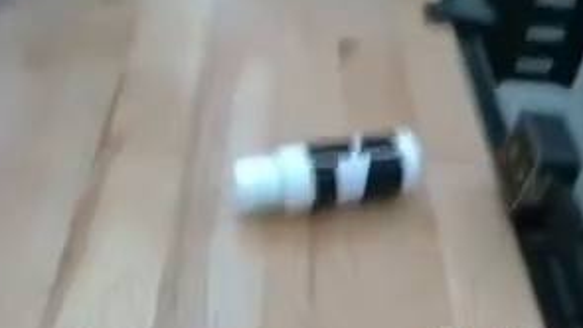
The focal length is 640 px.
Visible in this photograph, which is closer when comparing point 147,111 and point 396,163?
point 396,163

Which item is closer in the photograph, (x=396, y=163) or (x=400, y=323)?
(x=400, y=323)

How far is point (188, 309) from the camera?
306mm

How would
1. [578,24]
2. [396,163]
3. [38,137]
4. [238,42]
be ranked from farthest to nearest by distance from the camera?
[578,24] > [238,42] > [38,137] > [396,163]

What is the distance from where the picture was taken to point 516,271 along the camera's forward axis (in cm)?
33.0

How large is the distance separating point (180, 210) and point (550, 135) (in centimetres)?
20.0

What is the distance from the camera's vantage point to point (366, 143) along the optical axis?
356 mm

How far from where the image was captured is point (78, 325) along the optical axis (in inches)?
11.75

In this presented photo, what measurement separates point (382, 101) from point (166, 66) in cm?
14.1

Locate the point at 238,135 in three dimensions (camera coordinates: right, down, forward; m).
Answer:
(-0.030, -0.016, 0.400)

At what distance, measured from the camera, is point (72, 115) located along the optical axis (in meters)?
0.403

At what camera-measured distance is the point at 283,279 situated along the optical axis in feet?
1.053

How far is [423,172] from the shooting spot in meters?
0.385

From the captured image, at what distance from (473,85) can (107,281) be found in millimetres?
282

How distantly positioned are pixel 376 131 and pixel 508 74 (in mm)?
435

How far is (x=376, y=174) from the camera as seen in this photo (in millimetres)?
348

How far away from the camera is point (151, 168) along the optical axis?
14.75 inches

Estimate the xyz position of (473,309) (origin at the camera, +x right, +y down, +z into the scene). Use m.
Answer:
(0.092, 0.073, 0.311)

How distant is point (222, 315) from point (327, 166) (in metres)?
0.094

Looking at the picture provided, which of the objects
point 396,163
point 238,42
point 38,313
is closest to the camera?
point 38,313

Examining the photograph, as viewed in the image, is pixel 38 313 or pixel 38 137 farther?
pixel 38 137

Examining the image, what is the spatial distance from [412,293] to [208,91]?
192 millimetres

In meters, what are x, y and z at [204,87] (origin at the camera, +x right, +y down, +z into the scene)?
(-0.052, -0.047, 0.432)
